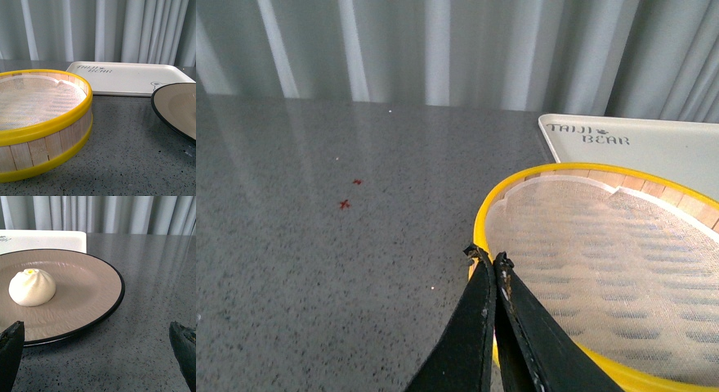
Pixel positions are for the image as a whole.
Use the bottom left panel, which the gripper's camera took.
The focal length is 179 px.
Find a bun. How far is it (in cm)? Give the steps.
Pixel: (32, 287)
Opposite edges: (8, 287), (55, 287)
Size in pixels = 55 - 8 = 47 px
Actual size ~ 5.9 cm
Distance from the camera = focal length * actual size / size in pixels = 179 * 5.9 / 47 = 22.5 cm
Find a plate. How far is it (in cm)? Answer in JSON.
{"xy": [83, 280], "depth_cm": 27.2}
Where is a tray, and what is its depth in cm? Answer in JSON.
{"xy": [11, 244], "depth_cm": 52.1}
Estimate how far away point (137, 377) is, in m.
0.168
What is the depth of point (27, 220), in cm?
65.5
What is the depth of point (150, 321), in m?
0.236
